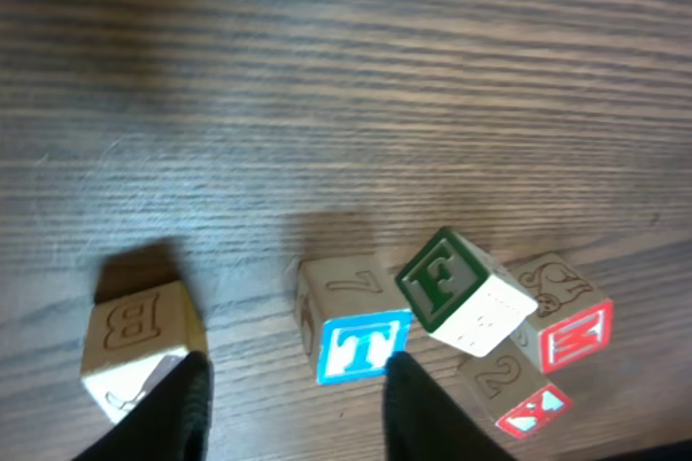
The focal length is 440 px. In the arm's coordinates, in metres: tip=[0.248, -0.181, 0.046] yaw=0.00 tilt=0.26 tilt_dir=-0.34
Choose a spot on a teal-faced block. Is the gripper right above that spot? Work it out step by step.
Teal-faced block: at (471, 302)
Spot straight below the gripper: (248, 235)
Error right in the image ≈ 0.068 m
Error up in the image ≈ -0.017 m
Image right, in the arm's axes = (cos(yaw), sin(yaw)) = (cos(0.00), sin(0.00)) = (1.000, 0.000)
Image up, in the arm's axes = (-sin(yaw), cos(yaw)) = (0.000, 1.000)
Move = error right × image right + error up × image up = 0.068 × (1.000, 0.000) + (-0.017) × (0.000, 1.000) = (0.068, -0.017) m
Goal = tip + move = (0.248, -0.181) + (0.068, -0.017) = (0.316, -0.198) m
Distance to move = √(0.068² + (-0.017)²) = 0.070 m
Lined up (within 0.02 m)? 0.070 ≥ 0.02, so no
